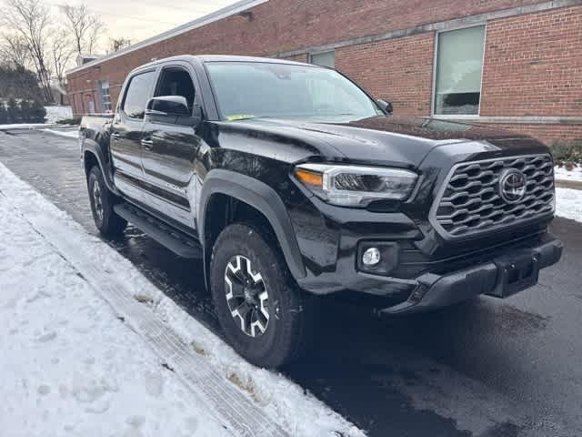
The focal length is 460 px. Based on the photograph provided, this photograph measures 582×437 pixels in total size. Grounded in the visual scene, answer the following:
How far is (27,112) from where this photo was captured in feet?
158

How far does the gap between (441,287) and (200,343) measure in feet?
5.56

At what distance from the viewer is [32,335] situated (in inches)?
121

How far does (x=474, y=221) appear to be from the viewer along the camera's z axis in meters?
2.34

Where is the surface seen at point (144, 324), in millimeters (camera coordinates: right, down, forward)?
(-1071, 772, 3338)

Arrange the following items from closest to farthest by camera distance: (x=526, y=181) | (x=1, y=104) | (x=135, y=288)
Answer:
(x=526, y=181) < (x=135, y=288) < (x=1, y=104)

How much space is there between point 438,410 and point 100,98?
39.7 metres

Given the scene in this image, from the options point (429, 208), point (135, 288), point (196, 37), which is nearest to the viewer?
point (429, 208)

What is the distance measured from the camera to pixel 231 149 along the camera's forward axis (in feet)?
9.29

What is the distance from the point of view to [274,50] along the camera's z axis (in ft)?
55.8

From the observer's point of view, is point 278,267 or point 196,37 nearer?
point 278,267

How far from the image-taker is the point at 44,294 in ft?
12.2

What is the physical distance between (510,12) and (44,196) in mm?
10111

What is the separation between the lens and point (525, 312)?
3568mm

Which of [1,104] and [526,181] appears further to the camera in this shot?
[1,104]

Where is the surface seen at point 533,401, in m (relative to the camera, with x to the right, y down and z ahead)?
(1.32, 1.00, 2.50)

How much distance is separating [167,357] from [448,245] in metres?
1.84

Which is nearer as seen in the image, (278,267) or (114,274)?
(278,267)

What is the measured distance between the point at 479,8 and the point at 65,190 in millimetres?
9660

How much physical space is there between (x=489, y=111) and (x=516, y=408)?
9554 mm

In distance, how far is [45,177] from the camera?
10578 mm

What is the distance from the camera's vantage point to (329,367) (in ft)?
9.41

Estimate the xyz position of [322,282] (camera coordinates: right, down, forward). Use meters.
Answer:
(0.16, 0.32, 2.28)
